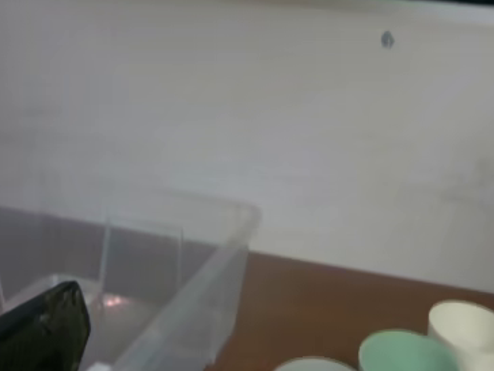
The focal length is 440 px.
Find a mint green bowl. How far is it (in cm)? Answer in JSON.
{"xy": [406, 362], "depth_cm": 36.5}
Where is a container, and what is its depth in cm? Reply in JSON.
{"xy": [149, 242], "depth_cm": 50.2}
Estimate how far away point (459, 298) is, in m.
0.606
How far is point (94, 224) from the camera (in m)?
0.510
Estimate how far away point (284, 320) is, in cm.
51.3
